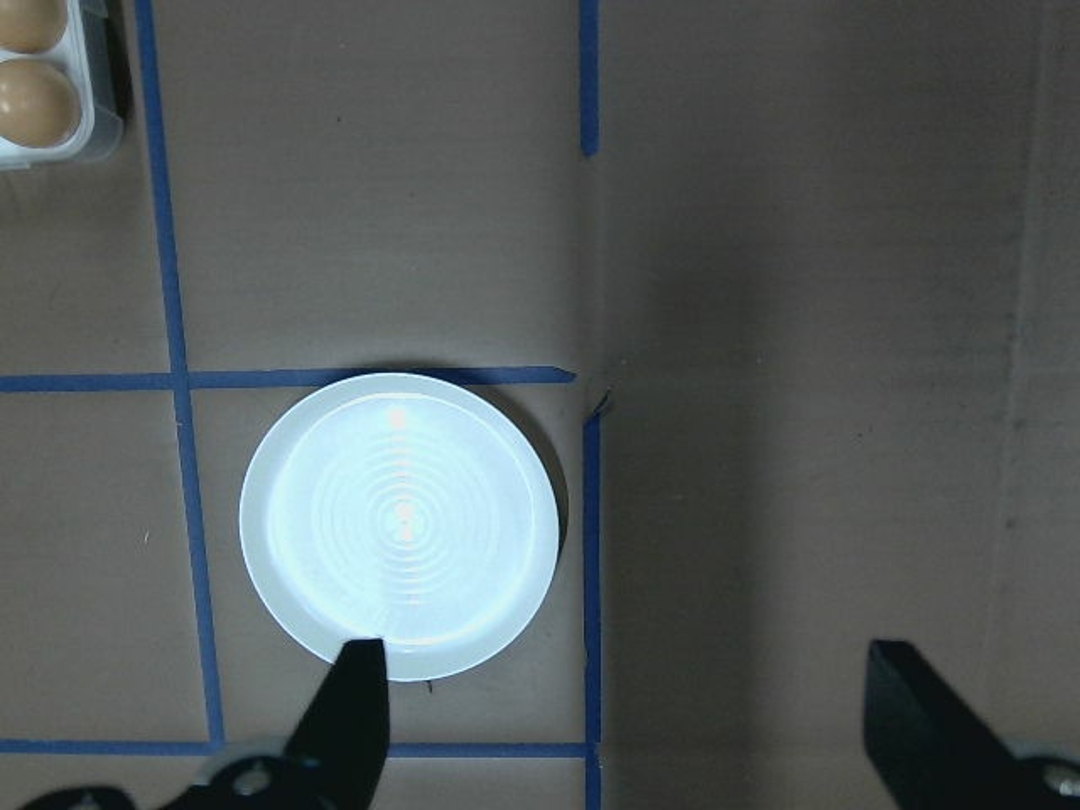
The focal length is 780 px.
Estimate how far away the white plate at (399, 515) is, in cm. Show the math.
Real size ≈ 18.2 cm
Opposite edges: (244, 480), (552, 569)
Size in the image = √((552 − 244)² + (569 − 480)²) = 321 px
Depth = focal length × real size / size in the image = 780 × 18.2 / 321 = 44.2 cm
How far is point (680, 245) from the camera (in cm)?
42.5
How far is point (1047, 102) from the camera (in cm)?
40.4
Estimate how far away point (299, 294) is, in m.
0.438
